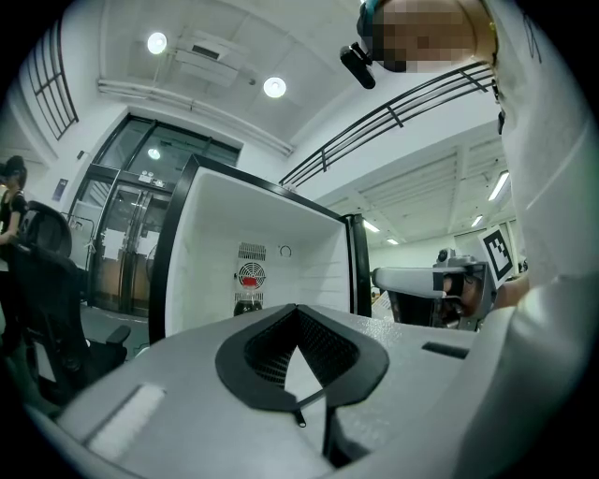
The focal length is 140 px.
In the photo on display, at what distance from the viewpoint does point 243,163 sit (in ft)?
9.497

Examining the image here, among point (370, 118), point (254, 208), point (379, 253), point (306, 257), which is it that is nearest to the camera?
point (254, 208)

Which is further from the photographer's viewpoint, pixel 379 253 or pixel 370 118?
pixel 379 253

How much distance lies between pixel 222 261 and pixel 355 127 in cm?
288.5

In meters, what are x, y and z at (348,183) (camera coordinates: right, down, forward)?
(0.793, -0.878, 2.129)

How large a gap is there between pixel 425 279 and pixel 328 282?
1.009ft

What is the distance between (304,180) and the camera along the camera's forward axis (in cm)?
301.4

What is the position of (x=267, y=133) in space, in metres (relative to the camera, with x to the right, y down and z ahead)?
(-0.819, -2.668, 3.062)

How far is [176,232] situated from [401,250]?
616.2 cm

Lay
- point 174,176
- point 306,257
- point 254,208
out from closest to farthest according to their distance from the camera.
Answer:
point 254,208, point 306,257, point 174,176

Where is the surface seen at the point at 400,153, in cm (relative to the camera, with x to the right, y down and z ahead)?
(132.2, -111.0, 146.3)

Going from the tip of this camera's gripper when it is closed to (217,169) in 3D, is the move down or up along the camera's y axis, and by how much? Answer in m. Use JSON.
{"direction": "up", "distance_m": 0.168}

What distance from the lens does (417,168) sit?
165.4 centimetres

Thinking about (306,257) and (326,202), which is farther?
(326,202)

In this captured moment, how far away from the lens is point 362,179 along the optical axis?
197.7cm

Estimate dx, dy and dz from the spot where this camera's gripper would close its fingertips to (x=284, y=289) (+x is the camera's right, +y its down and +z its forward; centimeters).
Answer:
(-5.8, 12.6, 36.1)

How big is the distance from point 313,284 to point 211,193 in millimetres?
381

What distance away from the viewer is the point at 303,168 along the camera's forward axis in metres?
2.987

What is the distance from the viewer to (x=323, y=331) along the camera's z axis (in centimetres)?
7.6

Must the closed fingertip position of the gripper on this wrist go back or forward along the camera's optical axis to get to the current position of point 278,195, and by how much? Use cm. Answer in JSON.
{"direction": "forward", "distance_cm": 16.4}

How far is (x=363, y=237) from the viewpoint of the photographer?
38.1 centimetres

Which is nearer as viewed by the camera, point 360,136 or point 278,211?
point 278,211

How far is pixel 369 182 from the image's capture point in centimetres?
206.3

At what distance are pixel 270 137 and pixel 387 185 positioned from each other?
9.958 ft

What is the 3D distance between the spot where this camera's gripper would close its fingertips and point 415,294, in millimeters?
115

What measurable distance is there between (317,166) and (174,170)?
3.019 meters

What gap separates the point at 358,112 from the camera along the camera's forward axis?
192.4 cm
